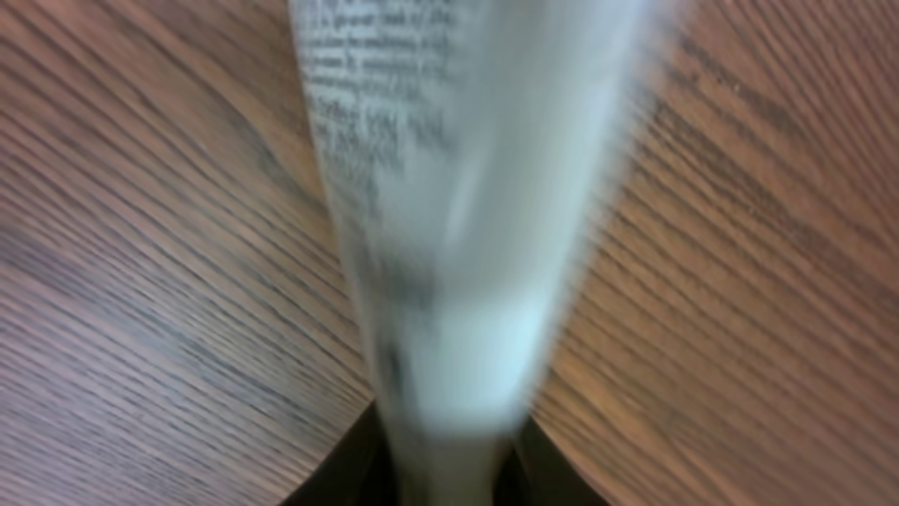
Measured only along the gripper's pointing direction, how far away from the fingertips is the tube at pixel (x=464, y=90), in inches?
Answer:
3.0 in
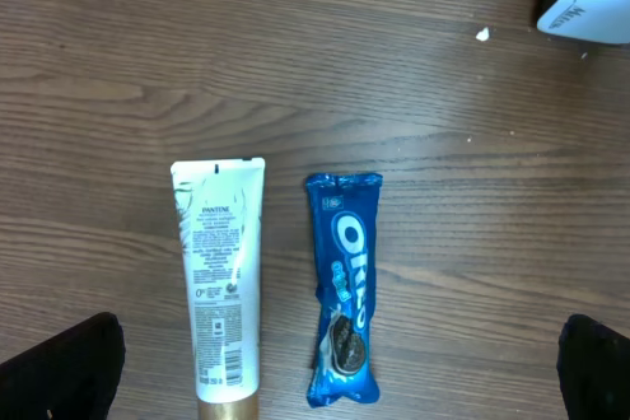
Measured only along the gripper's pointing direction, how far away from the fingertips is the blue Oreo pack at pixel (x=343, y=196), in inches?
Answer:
8.8 in
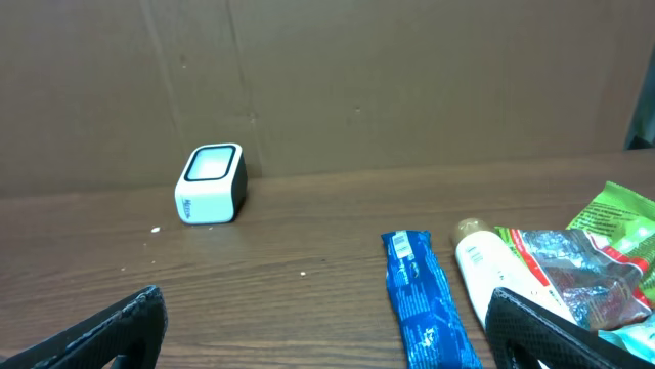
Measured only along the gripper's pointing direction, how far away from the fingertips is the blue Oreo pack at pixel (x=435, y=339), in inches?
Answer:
4.3 in
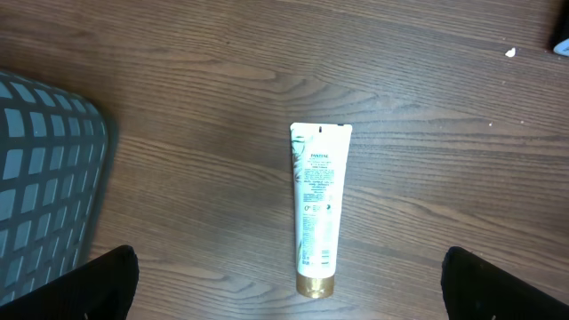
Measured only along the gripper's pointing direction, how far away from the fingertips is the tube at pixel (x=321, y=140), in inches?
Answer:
10.6 in
